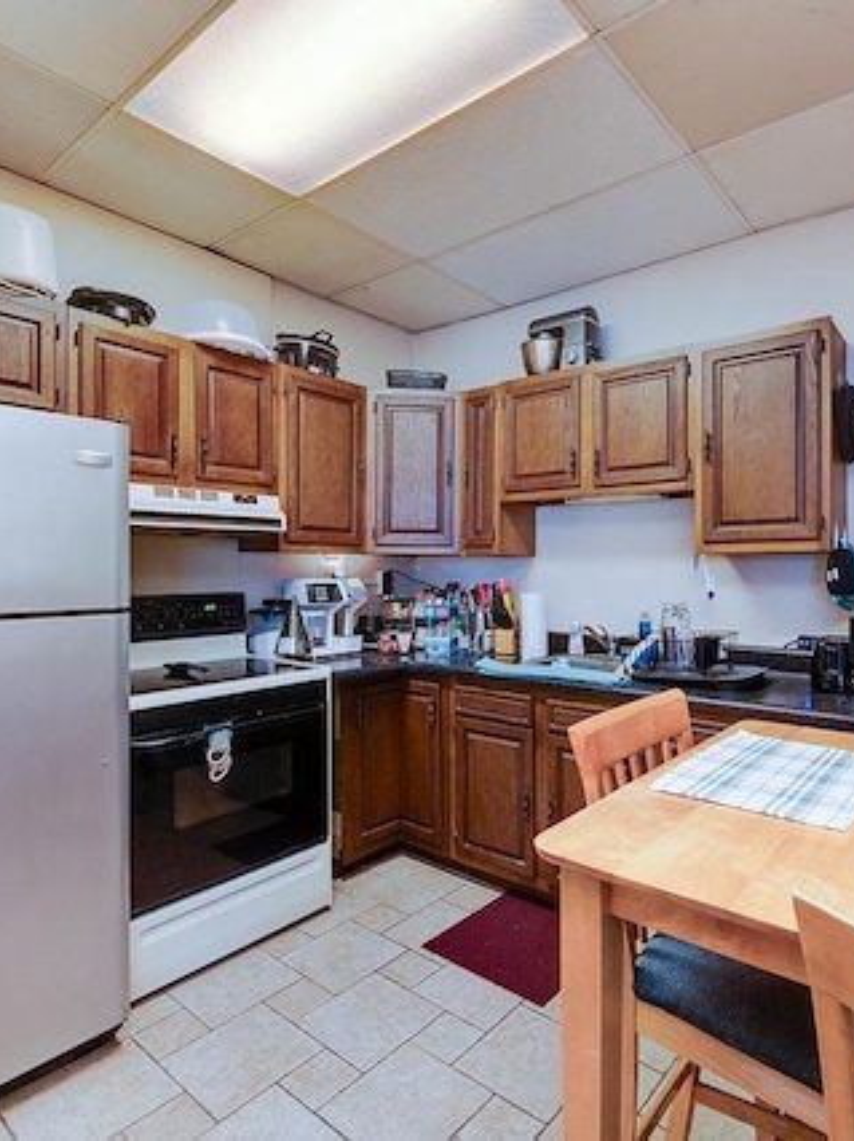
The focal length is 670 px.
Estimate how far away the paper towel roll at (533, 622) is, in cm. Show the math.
Edge pixels: (533, 592), (534, 662)
Real size ≈ 31.2 cm
Size in pixels = √((534 - 533)² + (662 - 592)²) = 70 px
Distance = focal length × real size / size in pixels = 670 × 31.2 / 70 = 298.6 cm
